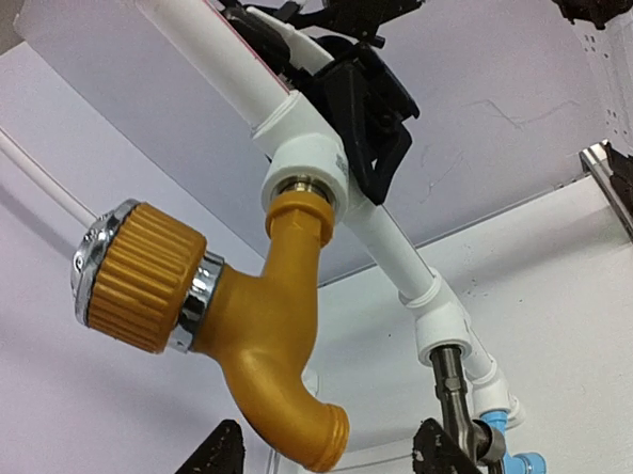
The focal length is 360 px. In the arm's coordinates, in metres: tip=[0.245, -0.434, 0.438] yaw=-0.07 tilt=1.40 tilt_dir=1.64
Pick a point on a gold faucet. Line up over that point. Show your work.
Gold faucet: at (257, 321)
Where the gripper would land: (333, 433)
Offset right in the image ≈ 0.001 m
Offset up in the image ≈ 0.019 m
Image right, in the arm's axes = (cos(yaw), sin(yaw)) = (cos(-0.07), sin(-0.07)) = (0.998, -0.070)
Image up, in the arm's axes = (-sin(yaw), cos(yaw)) = (0.070, 0.998)
Move = offset right × image right + offset up × image up = 0.001 × (0.998, -0.070) + 0.019 × (0.070, 0.998) = (0.002, 0.019) m
New position = tip + move = (0.245, -0.434) + (0.002, 0.019) = (0.247, -0.415) m
Distance to move = √(0.002² + 0.019²) = 0.019 m
Already lined up (within 0.02 m)? 0.019 < 0.02, so yes
